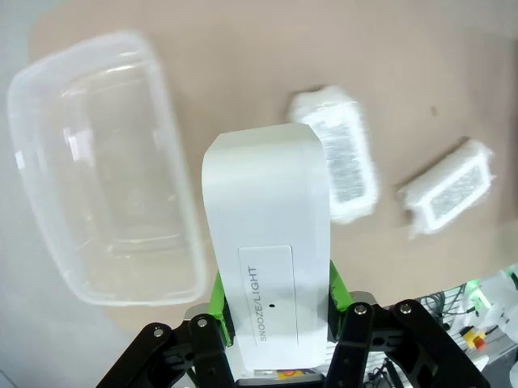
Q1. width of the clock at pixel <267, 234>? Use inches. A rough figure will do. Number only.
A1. 2

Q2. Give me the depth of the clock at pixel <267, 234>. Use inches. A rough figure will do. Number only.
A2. 4

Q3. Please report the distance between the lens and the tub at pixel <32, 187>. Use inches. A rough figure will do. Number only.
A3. 11

